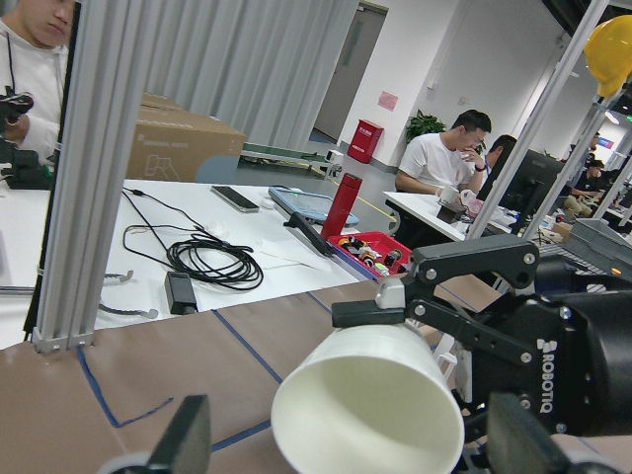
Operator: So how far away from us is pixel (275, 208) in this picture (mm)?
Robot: 1543 mm
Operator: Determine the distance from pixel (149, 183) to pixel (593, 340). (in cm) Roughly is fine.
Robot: 131 cm
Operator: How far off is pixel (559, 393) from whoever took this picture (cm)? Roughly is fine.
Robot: 25 cm
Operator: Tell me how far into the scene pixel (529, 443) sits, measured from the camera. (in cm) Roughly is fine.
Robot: 12 cm
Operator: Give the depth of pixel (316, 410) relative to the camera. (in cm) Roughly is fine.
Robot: 23 cm
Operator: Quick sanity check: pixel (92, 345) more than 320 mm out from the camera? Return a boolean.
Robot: true
